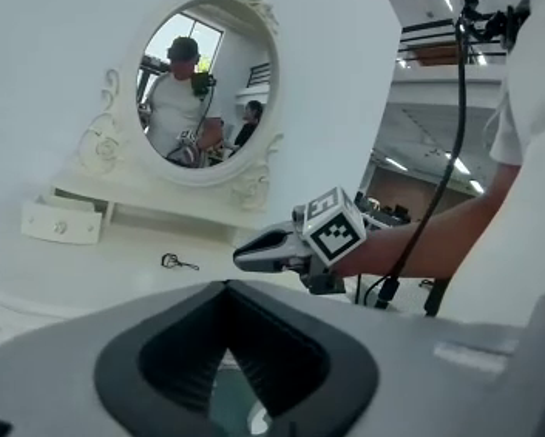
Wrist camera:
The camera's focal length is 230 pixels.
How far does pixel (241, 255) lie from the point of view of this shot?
0.376 m

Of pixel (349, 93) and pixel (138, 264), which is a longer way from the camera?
Pixel (349, 93)

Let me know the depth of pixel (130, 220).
0.647 m

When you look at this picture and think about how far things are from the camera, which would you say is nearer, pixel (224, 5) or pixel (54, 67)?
Pixel (54, 67)

